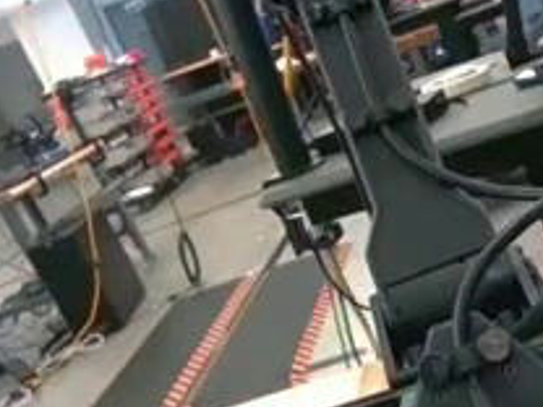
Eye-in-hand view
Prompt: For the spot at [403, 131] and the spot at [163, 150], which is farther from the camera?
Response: I'd go with the spot at [163, 150].

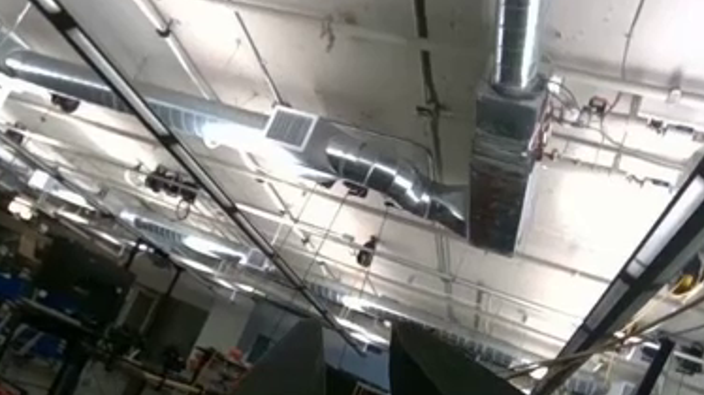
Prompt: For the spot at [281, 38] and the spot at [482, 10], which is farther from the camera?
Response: I'd go with the spot at [281, 38].

